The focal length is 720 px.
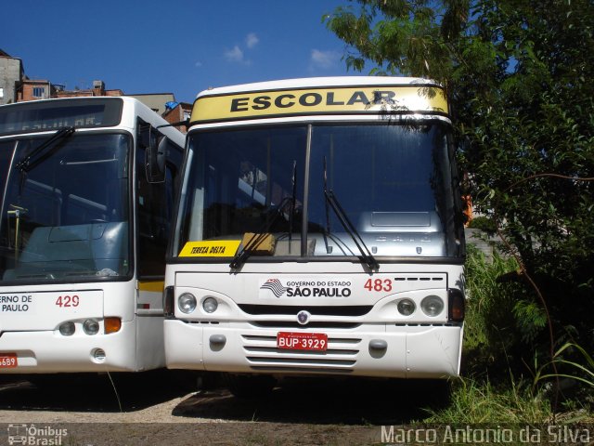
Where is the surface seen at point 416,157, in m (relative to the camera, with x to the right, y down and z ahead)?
(1.03, -0.56, 6.16)

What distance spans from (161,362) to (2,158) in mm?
2598

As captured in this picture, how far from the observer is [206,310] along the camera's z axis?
6000 mm

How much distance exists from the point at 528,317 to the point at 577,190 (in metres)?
1.16

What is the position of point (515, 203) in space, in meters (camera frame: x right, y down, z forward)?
(1.75, -0.15, 5.74)

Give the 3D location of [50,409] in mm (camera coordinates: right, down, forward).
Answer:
(-2429, 1834, 7062)

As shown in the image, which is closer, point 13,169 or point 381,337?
point 381,337

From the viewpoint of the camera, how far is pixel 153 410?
702cm

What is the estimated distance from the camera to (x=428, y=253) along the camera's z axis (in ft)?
18.9

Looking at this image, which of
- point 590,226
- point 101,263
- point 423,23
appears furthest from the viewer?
point 423,23

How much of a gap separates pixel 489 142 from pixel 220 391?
163 inches

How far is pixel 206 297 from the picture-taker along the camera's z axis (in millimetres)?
6004

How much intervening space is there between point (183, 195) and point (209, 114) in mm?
824

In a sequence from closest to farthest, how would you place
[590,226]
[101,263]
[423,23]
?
[590,226] < [101,263] < [423,23]

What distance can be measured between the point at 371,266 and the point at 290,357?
98 cm

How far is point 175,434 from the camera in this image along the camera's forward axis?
5.80 meters

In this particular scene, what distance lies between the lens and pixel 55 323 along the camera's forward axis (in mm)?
6559

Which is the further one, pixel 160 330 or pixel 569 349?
pixel 160 330

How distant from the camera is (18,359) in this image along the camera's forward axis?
6637 millimetres

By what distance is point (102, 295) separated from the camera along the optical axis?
653cm

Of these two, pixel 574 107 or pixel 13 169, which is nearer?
pixel 574 107

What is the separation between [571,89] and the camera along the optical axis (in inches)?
228

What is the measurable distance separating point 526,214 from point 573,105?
946 millimetres
